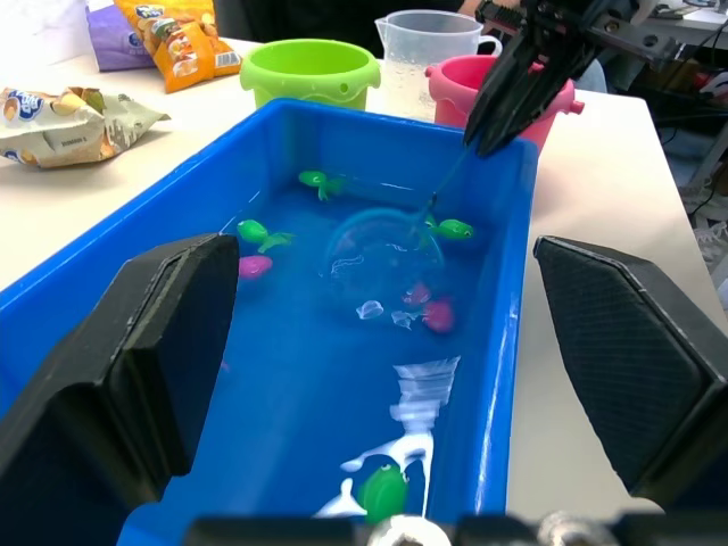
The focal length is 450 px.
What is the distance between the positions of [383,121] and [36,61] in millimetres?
597

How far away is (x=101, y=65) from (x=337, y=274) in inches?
21.33

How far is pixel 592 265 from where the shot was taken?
77 mm

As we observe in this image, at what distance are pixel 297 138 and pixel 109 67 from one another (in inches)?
16.90

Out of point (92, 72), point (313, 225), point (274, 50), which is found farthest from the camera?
point (92, 72)

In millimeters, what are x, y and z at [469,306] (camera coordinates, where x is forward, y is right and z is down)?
(259, 63, 19)

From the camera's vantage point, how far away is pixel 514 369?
16.1 centimetres

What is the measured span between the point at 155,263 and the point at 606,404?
76 mm

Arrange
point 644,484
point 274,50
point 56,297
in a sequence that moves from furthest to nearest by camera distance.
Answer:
point 274,50 > point 56,297 > point 644,484

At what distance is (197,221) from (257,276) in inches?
1.90

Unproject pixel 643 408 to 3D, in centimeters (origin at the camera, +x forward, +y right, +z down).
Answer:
(6.5, 4.2, 2.0)

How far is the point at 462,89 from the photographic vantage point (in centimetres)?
32.2

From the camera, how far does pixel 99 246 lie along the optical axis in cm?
19.6

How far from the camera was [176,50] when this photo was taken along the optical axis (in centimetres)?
55.5

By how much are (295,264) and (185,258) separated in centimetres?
21.5

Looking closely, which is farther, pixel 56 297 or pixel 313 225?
pixel 313 225

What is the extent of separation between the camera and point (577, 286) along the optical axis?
3.20 inches

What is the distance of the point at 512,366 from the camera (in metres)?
0.160

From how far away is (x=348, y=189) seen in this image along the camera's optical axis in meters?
0.350

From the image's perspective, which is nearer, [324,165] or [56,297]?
[56,297]

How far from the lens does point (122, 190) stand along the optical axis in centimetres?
38.6

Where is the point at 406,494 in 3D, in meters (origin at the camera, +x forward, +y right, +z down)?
(0.179, 0.019, 0.088)

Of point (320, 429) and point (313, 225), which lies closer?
point (320, 429)
